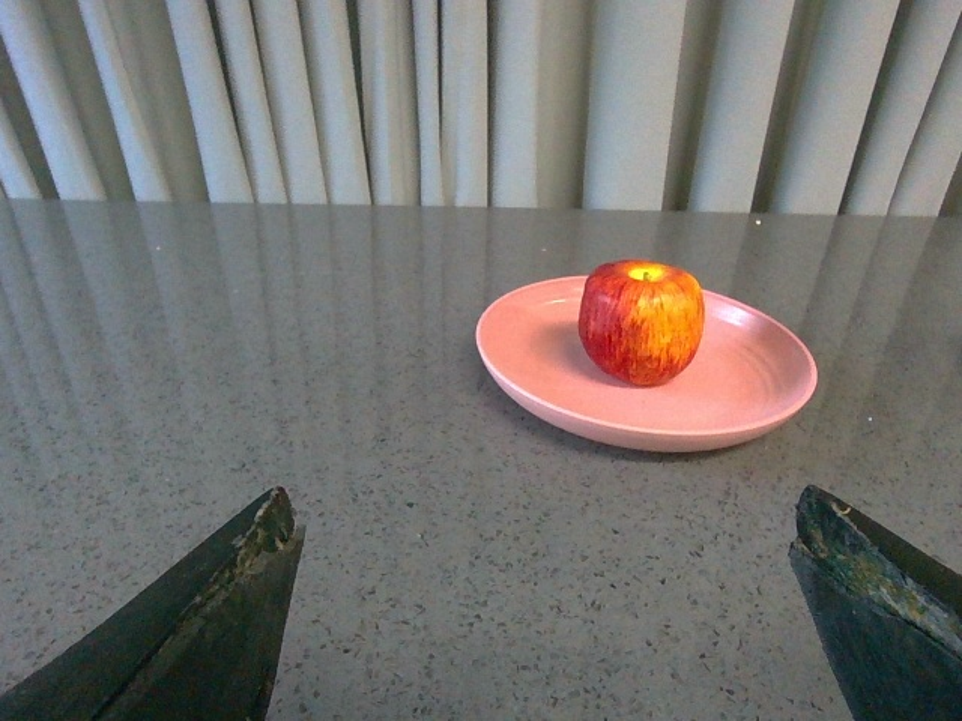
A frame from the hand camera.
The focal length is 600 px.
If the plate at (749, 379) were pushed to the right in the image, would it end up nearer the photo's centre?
no
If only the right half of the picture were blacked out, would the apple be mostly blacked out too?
yes
